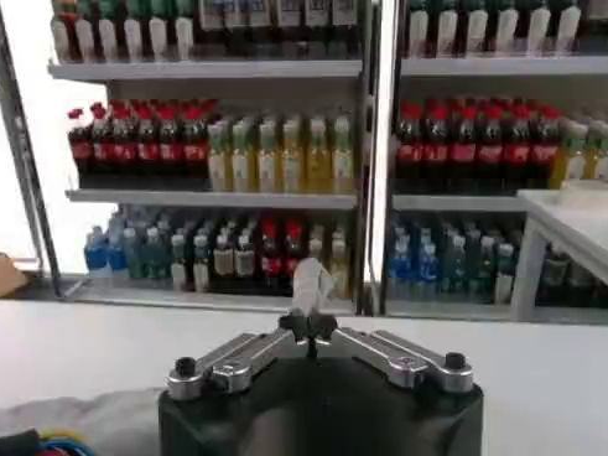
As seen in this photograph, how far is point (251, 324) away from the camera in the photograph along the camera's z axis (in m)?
0.44

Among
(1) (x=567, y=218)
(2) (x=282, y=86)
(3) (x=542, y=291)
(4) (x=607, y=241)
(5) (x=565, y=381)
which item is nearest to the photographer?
(5) (x=565, y=381)

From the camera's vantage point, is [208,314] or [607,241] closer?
[208,314]

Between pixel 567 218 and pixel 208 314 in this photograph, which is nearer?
pixel 208 314

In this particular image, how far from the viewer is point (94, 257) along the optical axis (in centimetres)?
130.9

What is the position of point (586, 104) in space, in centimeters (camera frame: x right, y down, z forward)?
(92.6, -40.4, 135.6)

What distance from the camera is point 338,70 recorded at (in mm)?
1087

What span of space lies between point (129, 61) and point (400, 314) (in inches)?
42.09

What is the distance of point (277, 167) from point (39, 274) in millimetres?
1645

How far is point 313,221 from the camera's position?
138.7cm

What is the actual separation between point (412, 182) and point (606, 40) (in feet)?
1.93

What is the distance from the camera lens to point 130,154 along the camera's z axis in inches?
47.28

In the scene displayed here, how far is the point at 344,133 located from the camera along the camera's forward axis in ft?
3.72

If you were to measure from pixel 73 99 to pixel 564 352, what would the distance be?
79.61 inches

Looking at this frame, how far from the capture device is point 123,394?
0.34 metres

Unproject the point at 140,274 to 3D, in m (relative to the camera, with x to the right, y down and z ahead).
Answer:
(-0.530, 0.150, 1.313)

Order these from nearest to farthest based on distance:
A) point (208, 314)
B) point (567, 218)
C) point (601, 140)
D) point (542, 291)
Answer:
point (208, 314) → point (567, 218) → point (601, 140) → point (542, 291)

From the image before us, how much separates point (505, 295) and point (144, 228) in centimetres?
113.5

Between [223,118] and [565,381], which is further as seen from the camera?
[223,118]

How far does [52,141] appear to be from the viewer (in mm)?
1877

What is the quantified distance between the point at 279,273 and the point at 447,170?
1.881ft

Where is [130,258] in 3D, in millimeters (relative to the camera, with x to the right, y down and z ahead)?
(-552, 97, 1289)

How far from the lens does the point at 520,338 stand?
1.373ft
